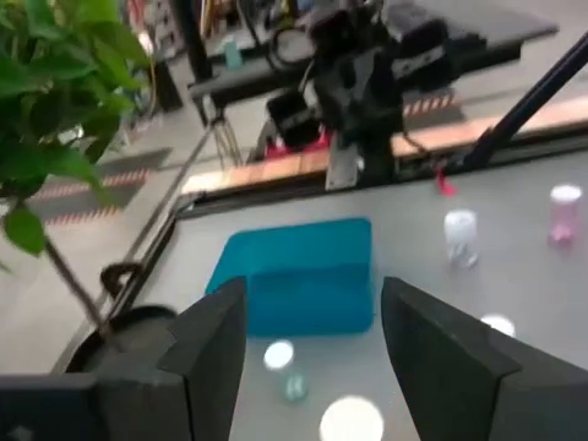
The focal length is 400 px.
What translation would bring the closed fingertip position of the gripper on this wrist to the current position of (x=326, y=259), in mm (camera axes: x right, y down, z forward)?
(35, 29, 399)

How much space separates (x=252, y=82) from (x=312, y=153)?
0.230m

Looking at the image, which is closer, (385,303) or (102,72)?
(385,303)

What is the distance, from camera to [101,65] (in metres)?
0.230

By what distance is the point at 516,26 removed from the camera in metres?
0.896

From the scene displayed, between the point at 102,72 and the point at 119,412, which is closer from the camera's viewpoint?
the point at 119,412

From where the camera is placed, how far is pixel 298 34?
100.5 centimetres

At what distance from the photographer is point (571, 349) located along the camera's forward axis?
0.350m

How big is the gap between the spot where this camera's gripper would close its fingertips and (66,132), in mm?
188

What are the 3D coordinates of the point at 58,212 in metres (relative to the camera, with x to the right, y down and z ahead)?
(-1.915, -0.065, 3.129)

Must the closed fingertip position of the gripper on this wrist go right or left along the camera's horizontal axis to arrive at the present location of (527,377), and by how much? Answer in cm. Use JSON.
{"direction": "right", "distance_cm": 2.7}

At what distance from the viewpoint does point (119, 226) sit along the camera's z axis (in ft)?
8.712

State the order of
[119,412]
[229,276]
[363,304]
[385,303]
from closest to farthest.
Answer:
1. [119,412]
2. [385,303]
3. [363,304]
4. [229,276]

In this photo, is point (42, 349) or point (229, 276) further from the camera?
point (42, 349)

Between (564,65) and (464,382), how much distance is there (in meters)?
0.578

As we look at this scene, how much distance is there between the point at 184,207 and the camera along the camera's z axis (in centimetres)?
73.0

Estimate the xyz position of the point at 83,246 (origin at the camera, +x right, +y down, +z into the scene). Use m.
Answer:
(-1.396, 0.175, 2.569)

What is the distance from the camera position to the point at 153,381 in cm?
5.0

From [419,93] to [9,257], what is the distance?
3216 mm

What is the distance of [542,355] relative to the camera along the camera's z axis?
0.065m

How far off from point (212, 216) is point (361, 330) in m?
0.372

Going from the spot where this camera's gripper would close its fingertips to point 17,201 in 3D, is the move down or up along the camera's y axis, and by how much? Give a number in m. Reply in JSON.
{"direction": "up", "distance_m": 0.031}

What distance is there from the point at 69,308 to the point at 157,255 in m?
1.787

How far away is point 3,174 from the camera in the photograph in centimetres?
18.2

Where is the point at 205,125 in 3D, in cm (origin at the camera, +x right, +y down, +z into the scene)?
(-23.2, -24.7, 102.5)

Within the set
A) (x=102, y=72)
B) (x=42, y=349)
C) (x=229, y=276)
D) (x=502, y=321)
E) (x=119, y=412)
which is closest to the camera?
(x=119, y=412)

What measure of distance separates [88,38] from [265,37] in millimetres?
876
